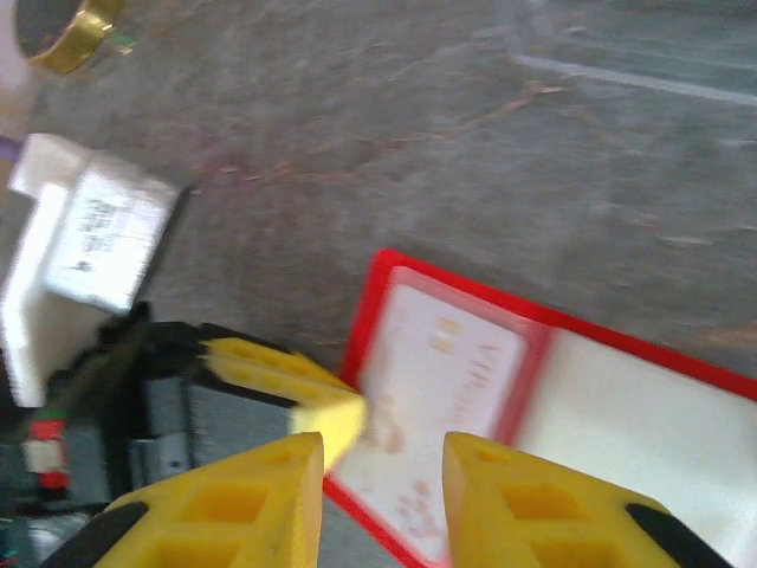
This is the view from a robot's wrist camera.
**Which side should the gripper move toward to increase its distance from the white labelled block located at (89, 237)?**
right

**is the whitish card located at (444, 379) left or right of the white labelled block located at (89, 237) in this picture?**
right

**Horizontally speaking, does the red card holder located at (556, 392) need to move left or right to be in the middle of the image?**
left

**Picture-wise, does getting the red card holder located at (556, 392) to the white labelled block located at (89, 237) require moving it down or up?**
up

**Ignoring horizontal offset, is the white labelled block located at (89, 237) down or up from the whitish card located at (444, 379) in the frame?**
up

